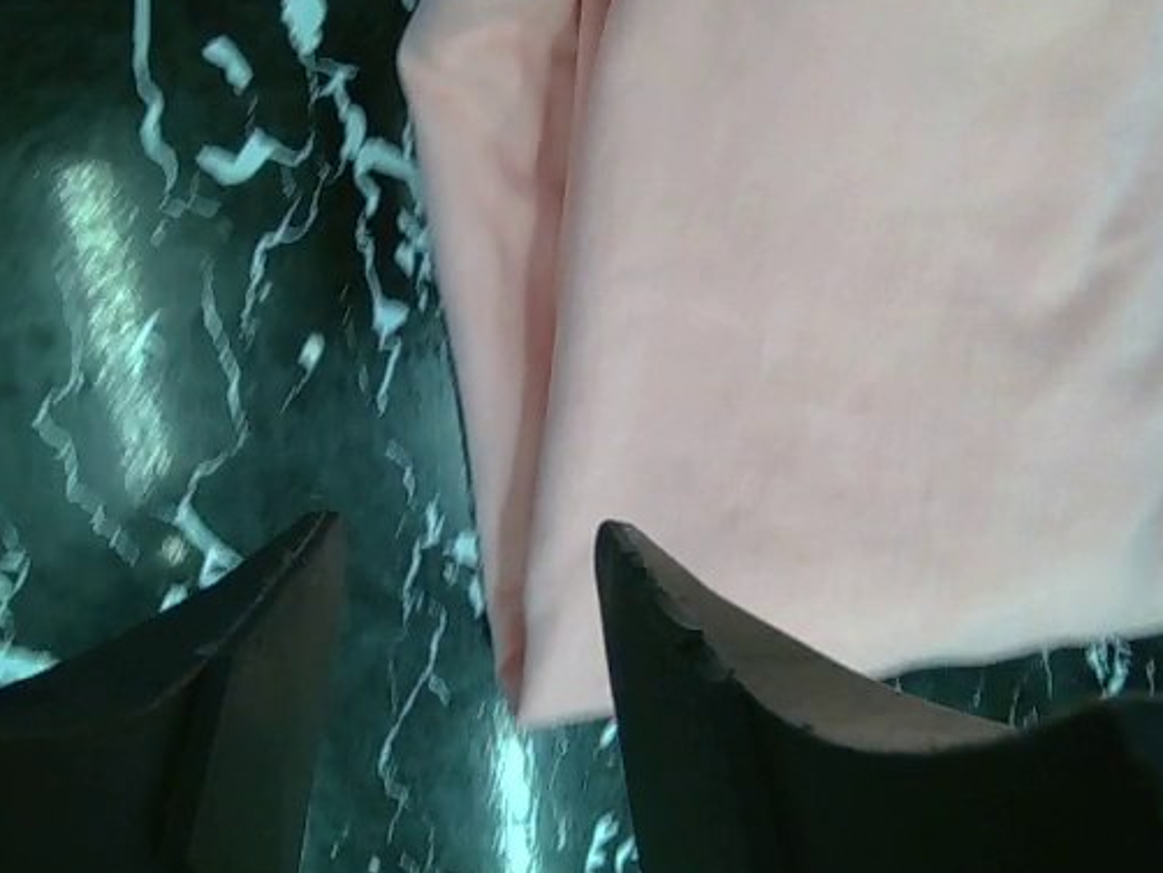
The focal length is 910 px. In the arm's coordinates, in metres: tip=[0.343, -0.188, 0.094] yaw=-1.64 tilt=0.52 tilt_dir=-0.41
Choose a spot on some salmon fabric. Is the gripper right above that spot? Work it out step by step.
Salmon fabric: at (818, 163)
Going straight down, the gripper lands at: (408, 377)
Gap right in the picture ≈ 0.085 m
Gap up in the picture ≈ 0.056 m
Picture right, in the arm's axes = (cos(yaw), sin(yaw)) = (cos(-1.64), sin(-1.64)) = (-0.069, -0.998)
Picture up, in the arm's axes = (-sin(yaw), cos(yaw)) = (0.998, -0.069)
Move = gap right × picture right + gap up × picture up = 0.085 × (-0.069, -0.998) + 0.056 × (0.998, -0.069) = (0.050, -0.089) m
Target = tip + move = (0.343, -0.188) + (0.050, -0.089) = (0.393, -0.277) m
Distance to move = √(0.050² + (-0.089)²) = 0.102 m
Lined up (within 0.02 m)? 0.102 ≥ 0.02, so no
